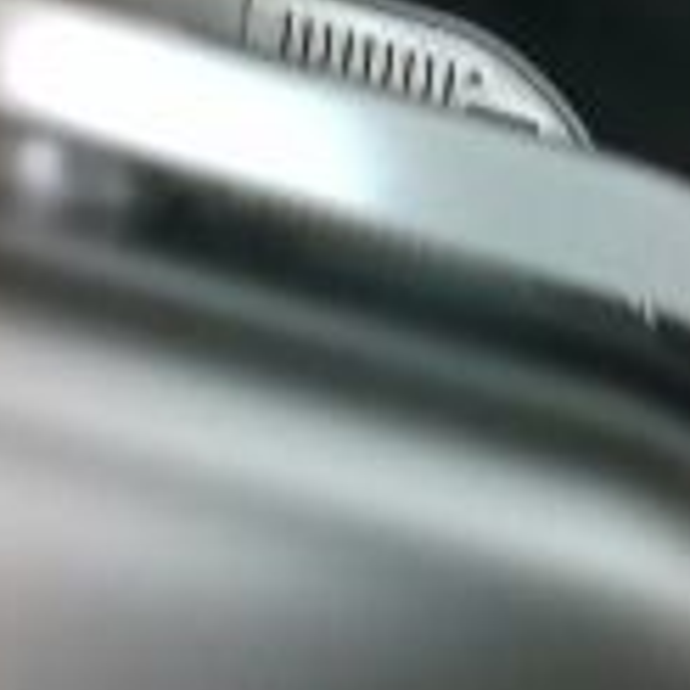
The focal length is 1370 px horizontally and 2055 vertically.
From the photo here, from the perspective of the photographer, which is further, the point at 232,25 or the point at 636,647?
the point at 232,25

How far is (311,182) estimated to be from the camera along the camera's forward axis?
0.367 feet

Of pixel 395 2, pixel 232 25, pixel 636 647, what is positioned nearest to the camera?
pixel 636 647

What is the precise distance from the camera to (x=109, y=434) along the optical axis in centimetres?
9.9

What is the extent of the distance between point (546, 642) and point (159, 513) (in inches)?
1.10

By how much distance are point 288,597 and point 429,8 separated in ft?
0.961

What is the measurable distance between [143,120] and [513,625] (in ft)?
0.136

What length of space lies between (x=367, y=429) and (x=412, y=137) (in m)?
0.019

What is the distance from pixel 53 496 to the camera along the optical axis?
3.86 inches

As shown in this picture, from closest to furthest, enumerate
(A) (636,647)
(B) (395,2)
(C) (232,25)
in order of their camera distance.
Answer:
1. (A) (636,647)
2. (C) (232,25)
3. (B) (395,2)

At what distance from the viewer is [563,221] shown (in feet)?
0.363

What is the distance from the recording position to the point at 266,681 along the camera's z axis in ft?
0.321

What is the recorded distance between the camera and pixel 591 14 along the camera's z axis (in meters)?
0.397

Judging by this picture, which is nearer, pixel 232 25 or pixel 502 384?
pixel 502 384

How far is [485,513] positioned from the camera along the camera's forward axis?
0.099 m

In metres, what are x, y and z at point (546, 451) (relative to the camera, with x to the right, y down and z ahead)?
(0.015, 0.005, 0.101)

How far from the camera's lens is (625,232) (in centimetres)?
11.1

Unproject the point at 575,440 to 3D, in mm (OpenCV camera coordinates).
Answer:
(17, 5, 102)

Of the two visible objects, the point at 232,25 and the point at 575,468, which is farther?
the point at 232,25

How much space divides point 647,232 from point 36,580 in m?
0.050

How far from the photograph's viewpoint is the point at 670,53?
0.397m

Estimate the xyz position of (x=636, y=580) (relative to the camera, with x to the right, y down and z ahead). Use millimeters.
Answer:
(21, 11, 98)
